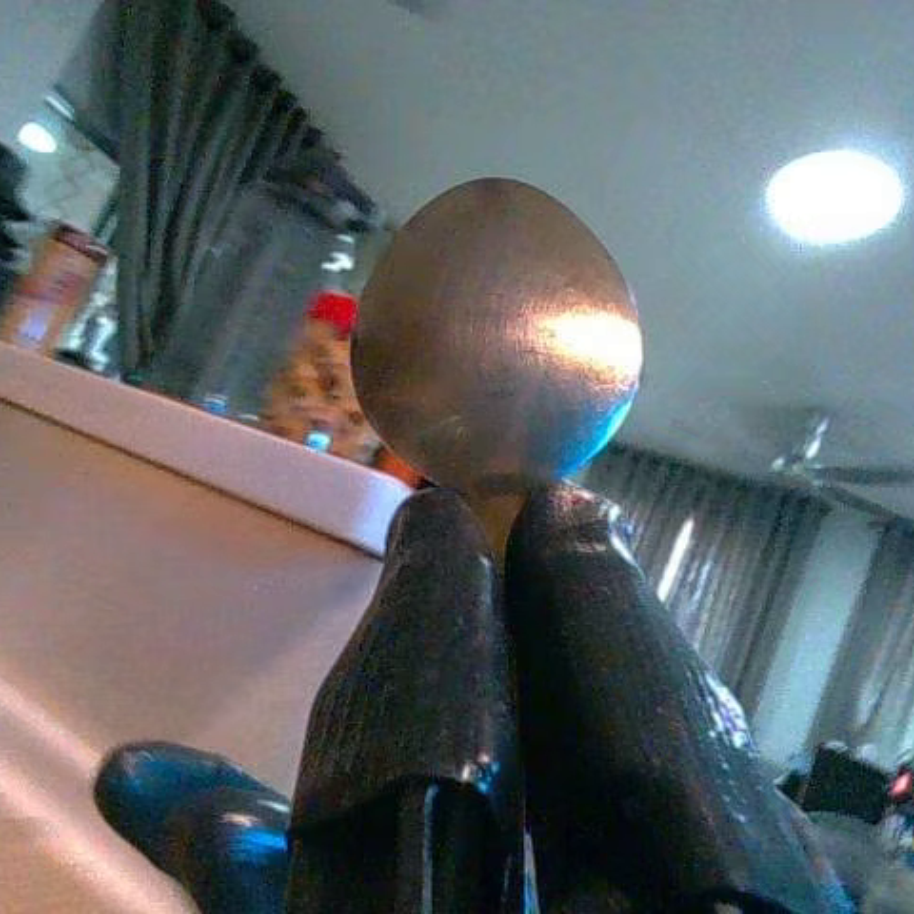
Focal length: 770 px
**Question:** how wide would u say the spoon bowl is
Measure in centimetres. A rough figure will do. Say it as you would aloud.
**Answer:** Four centimetres.

**Question:** Camera distance of the spoon bowl? Measure in centimetres. A rough figure will do. Say it as you would aloud.
**Answer:** Ten centimetres.

